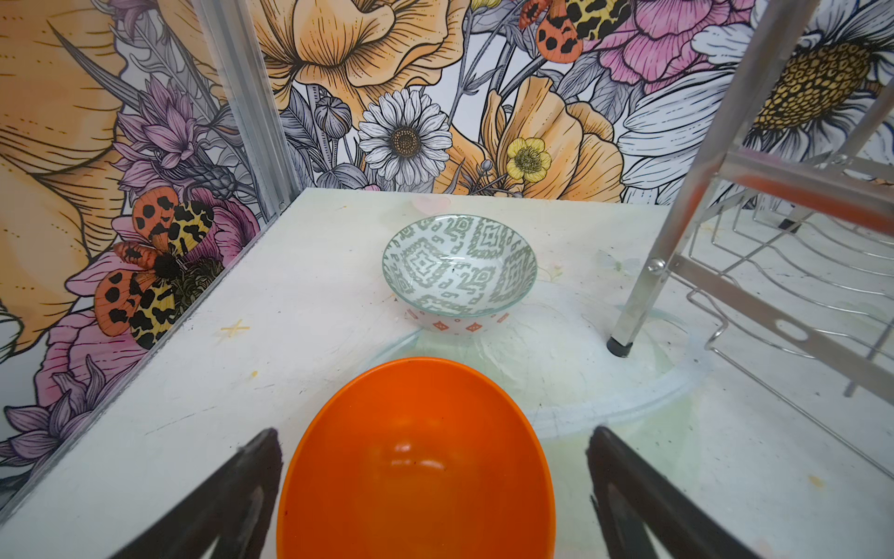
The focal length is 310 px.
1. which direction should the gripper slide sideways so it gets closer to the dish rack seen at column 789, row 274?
right
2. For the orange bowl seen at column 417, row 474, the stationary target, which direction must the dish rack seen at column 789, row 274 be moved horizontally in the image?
left
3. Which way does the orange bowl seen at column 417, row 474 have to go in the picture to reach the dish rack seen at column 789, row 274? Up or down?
up
